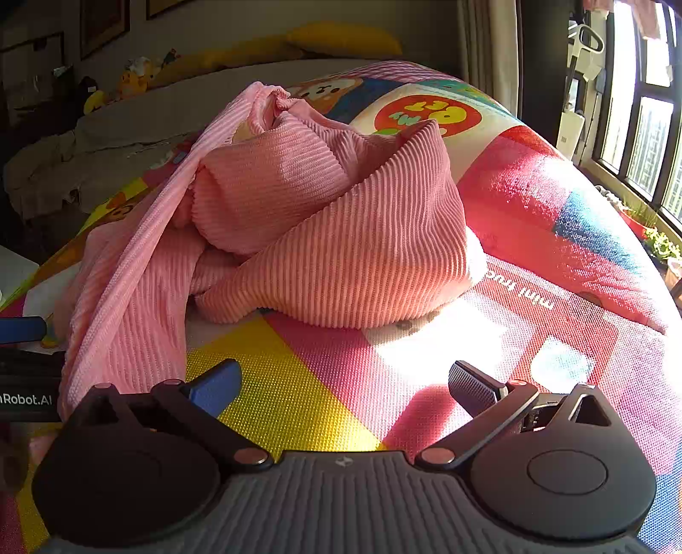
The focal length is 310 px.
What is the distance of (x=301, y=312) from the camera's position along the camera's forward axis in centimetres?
17.3

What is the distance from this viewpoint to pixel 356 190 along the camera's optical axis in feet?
0.522

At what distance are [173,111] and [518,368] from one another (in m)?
1.667

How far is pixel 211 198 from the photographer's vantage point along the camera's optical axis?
0.170 meters

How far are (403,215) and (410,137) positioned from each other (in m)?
0.075

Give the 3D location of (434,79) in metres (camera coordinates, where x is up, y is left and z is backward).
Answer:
(0.359, -0.155, -0.450)

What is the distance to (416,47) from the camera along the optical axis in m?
0.918

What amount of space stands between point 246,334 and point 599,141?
155.90 inches

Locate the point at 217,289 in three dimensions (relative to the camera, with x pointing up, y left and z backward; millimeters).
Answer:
(-1, 72, -173)

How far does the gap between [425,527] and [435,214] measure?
0.175 meters

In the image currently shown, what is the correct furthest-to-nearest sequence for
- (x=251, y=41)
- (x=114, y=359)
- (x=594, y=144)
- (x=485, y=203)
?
1. (x=594, y=144)
2. (x=251, y=41)
3. (x=485, y=203)
4. (x=114, y=359)

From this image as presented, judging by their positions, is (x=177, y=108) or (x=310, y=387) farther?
(x=177, y=108)

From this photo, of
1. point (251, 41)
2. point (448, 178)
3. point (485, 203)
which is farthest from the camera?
point (251, 41)

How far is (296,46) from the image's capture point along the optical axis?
0.935 meters

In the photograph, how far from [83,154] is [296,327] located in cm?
205.0

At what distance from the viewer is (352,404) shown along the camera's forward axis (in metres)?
0.147

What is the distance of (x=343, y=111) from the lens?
0.418 m

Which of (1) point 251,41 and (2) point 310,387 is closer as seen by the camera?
(2) point 310,387

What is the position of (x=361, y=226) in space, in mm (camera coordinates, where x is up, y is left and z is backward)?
(30, -9, -157)

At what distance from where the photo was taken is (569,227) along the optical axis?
202 millimetres

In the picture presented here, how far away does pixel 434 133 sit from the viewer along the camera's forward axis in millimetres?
204

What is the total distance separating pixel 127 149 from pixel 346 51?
1.076 metres
